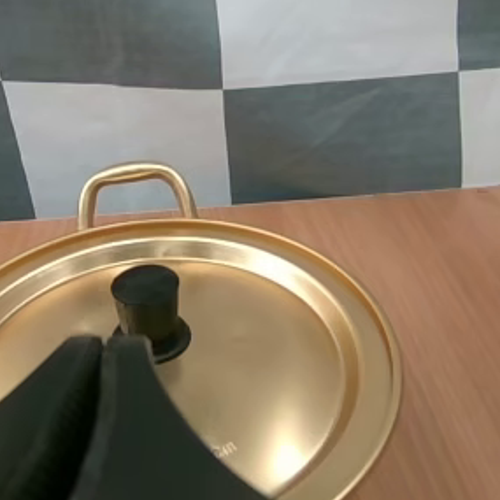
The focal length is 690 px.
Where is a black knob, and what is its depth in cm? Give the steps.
Pixel: (148, 311)
Edges: (120, 321), (178, 308)
Apparent span = sqrt((178 - 120)**2 + (321 - 308)**2) = 59 px
Real span ~ 2.0 cm
Distance from the camera = focal length * real span / apparent span = 690 * 2.0 / 59 = 23.4 cm
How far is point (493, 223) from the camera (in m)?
0.420
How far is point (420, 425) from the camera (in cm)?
28.9
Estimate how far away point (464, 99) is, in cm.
45.1
